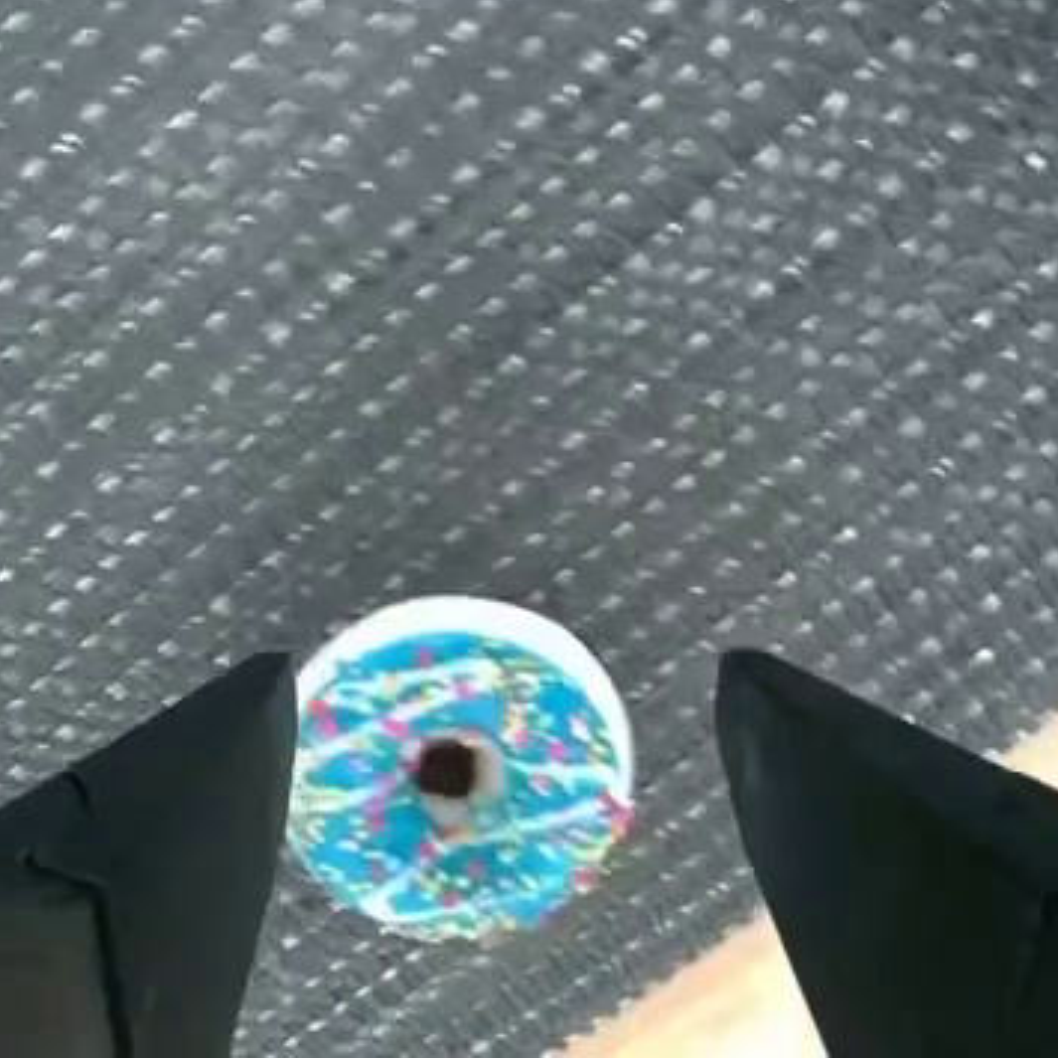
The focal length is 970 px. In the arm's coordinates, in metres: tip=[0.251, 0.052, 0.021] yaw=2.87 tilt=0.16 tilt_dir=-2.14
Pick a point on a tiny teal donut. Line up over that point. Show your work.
Tiny teal donut: at (451, 683)
Where the gripper would land: (503, 662)
Gap right in the image: about -0.006 m
Gap up in the image: about -0.003 m
Image right, in the arm's axes = (cos(yaw), sin(yaw)) = (cos(2.87), sin(2.87)) = (-0.963, 0.268)
Image up, in the arm's axes = (-sin(yaw), cos(yaw)) = (-0.268, -0.963)
Move = gap right * image right + gap up * image up = -0.006 * (-0.963, 0.268) + (-0.003) * (-0.268, -0.963) = (0.007, 0.001) m
Goal = tip + move = (0.251, 0.052) + (0.007, 0.001) = (0.258, 0.053) m
Length of the move = sqrt(0.007^2 + 0.001^2) = 0.007 m
Lined up before the move (within 0.02 m)? 0.007 < 0.02, so yes
